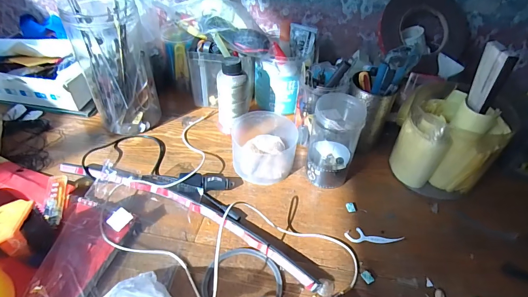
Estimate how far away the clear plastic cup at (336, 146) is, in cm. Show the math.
Endpoints: (345, 93), (323, 188)
Real size: about 13.6 cm
Size in the image = sqrt((345 - 323)^2 + (188 - 93)^2) = 98 px
Focal length: about 310 px
Distance from the camera = focal length * real size / size in the image = 310 * 13.6 / 98 = 43.0 cm
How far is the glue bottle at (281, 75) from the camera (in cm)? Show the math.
Endpoints: (273, 44), (273, 111)
Real size: about 11.9 cm
Size in the image = 111 - 44 = 67 px
Distance from the camera = focal length * real size / size in the image = 310 * 11.9 / 67 = 55.1 cm
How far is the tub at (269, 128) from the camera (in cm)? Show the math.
Endpoints: (264, 110), (264, 185)
Real size: about 11.5 cm
Size in the image = 185 - 110 = 75 px
Distance from the camera = focal length * real size / size in the image = 310 * 11.5 / 75 = 47.5 cm
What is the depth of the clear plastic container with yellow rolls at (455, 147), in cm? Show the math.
Endpoints: (500, 97), (423, 195)
Real size: about 18.1 cm
Size in the image = sqrt((500 - 423)^2 + (195 - 97)^2) = 125 px
Distance from the camera = focal length * real size / size in the image = 310 * 18.1 / 125 = 44.9 cm
